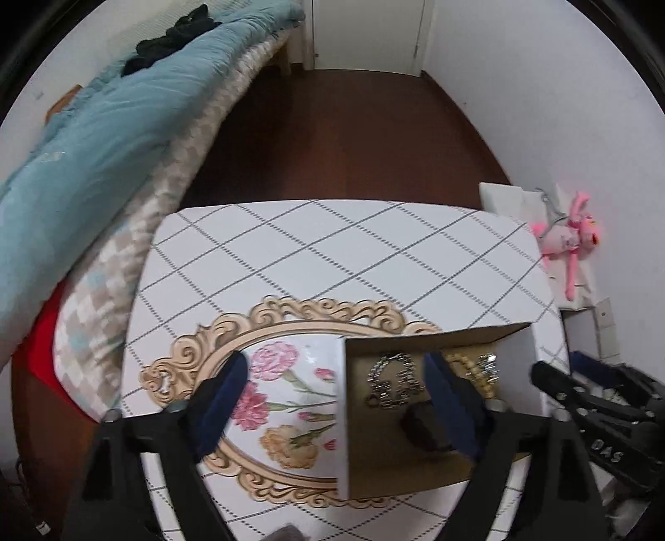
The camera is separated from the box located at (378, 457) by 19.1 cm.
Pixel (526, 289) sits 26.3 cm from the camera.
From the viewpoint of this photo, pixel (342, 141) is 102.8 cm away.
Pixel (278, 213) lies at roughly 29.8 cm from the camera.
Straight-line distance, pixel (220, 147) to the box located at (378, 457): 129.5 cm.
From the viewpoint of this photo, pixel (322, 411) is 21.0 cm away.
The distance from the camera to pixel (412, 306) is 25.3 cm.
